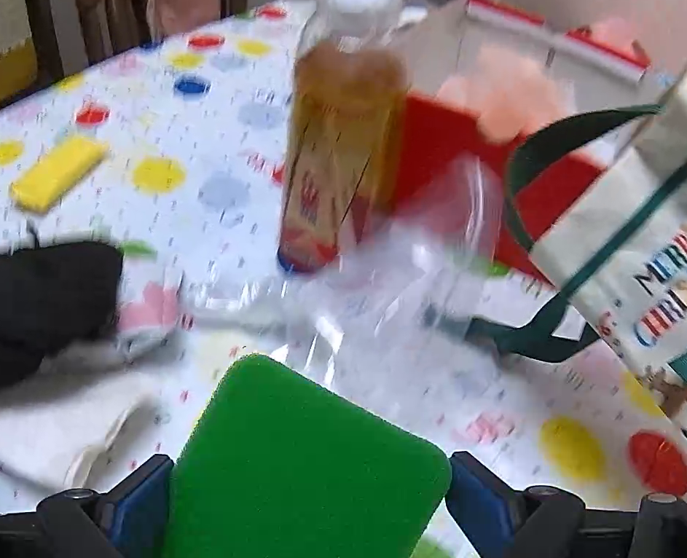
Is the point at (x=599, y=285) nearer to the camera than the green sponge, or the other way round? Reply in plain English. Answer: the green sponge
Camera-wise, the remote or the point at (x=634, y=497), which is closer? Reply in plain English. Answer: I can't find the remote in this picture.
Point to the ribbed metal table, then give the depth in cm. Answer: I can't answer that: there isn't a ribbed metal table in the photo.
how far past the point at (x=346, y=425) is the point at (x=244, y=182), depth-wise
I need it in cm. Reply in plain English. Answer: The point at (x=244, y=182) is 28.4 cm farther back.
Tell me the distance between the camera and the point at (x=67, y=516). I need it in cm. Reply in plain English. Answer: 8.1 cm.
